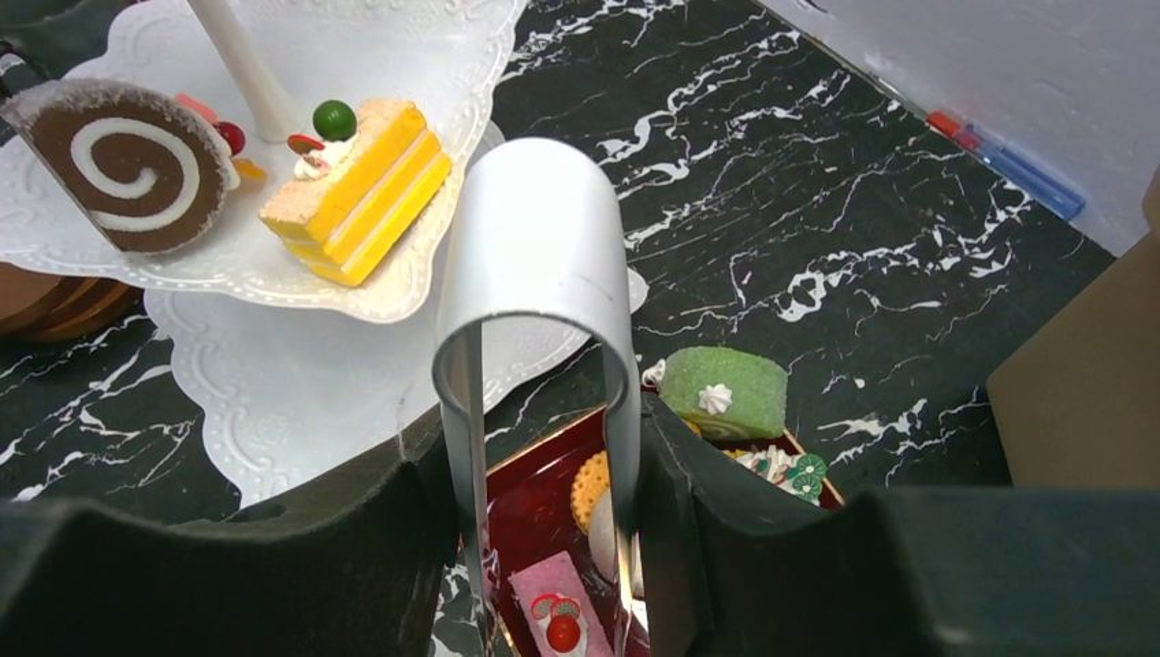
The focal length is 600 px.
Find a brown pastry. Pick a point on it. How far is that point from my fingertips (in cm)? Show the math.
Where the fingertips would meet: pixel (549, 405), depth ≈ 14.9 cm
Brown pastry: pixel (134, 153), depth ≈ 20.0 cm
Forward = object depth - fingertip depth = 20.0 - 14.9 = 5.1 cm
Right of the fingertips ≈ -14.4 cm
Down from the fingertips ≈ -7.9 cm
Distance = √(forward² + right² + down²) = √(5.1² + (-14.4)² + (-7.9)²) = 17.2 cm
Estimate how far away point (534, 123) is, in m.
0.445
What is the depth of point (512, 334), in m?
0.352
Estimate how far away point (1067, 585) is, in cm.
3.1
